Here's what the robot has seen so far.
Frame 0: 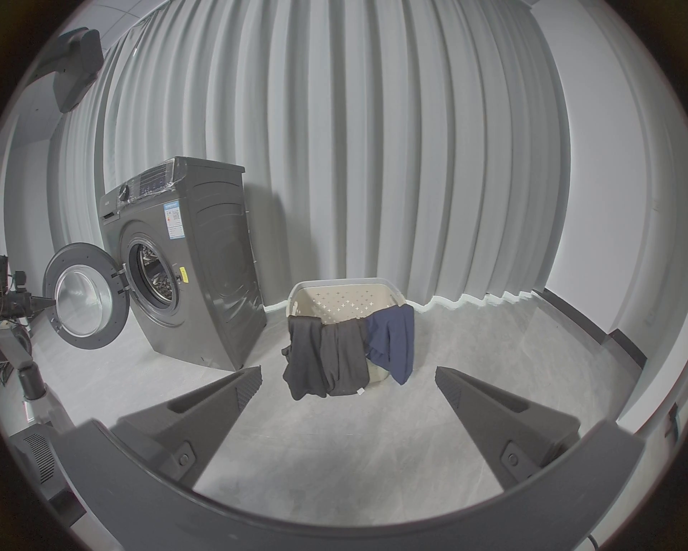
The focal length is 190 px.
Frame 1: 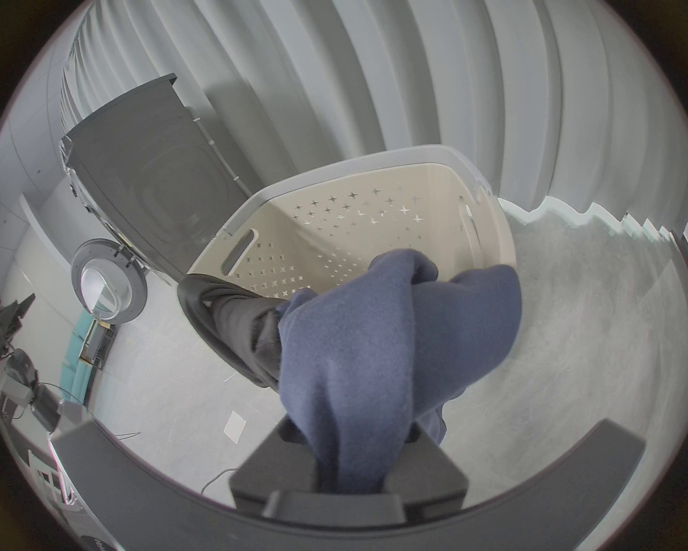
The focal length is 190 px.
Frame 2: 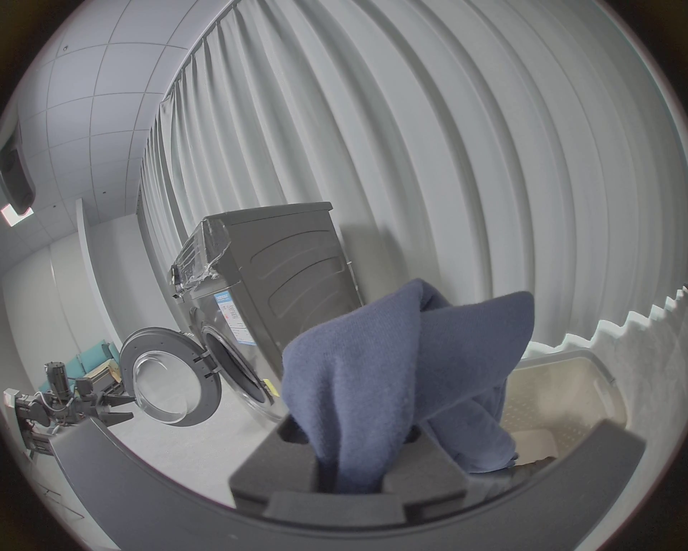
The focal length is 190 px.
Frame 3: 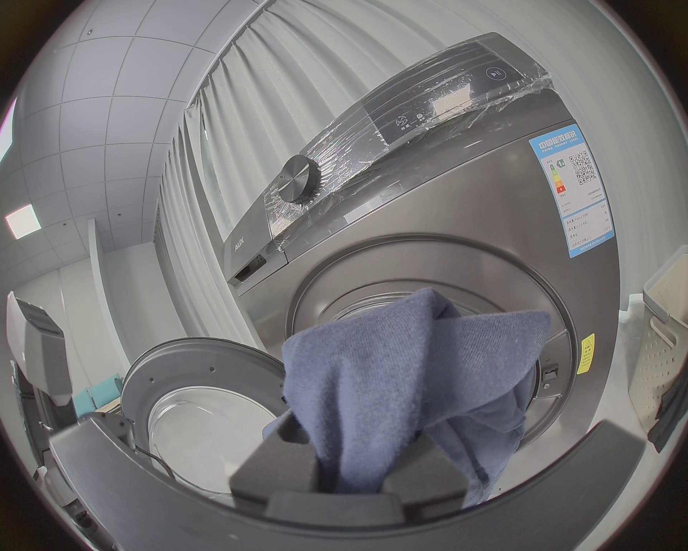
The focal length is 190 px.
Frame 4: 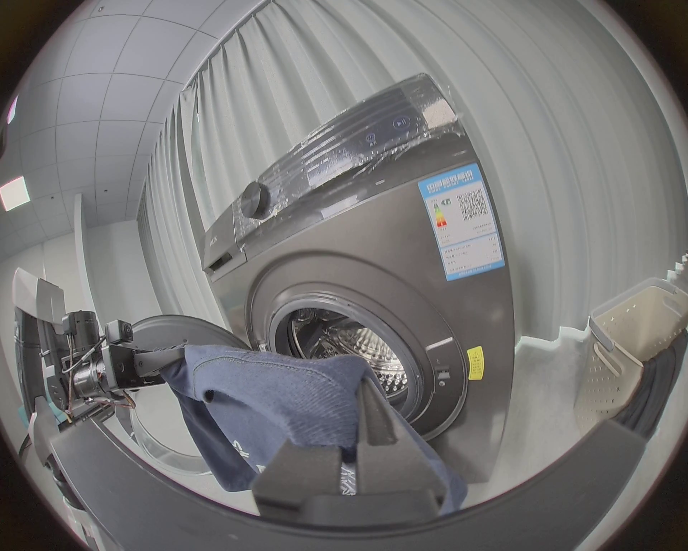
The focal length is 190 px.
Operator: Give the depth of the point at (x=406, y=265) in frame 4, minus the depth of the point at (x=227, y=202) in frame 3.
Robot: -93.5 cm
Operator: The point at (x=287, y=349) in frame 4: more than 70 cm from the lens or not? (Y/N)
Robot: N
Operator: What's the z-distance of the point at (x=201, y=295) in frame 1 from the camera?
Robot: approx. 17.6 cm
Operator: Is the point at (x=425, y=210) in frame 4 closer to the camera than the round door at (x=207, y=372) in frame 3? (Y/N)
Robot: Y
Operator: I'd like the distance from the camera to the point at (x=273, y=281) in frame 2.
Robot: approx. 35.5 cm
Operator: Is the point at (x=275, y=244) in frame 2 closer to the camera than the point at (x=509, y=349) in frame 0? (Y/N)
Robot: Y
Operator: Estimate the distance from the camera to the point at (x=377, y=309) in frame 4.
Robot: approx. 25.0 cm
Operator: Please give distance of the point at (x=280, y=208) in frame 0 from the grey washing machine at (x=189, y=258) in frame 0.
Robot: approx. 59.0 cm
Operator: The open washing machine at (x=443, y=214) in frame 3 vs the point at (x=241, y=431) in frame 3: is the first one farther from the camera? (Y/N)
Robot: N
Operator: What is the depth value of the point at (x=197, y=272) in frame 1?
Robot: approx. 24.6 cm
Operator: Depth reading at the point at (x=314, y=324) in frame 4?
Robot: approx. 68.3 cm
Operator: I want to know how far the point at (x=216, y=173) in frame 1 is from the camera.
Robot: approx. 48.8 cm
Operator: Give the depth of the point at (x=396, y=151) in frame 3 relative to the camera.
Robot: approx. 14.7 cm
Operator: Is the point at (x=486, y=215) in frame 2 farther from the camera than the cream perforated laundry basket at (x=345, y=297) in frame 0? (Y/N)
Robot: N
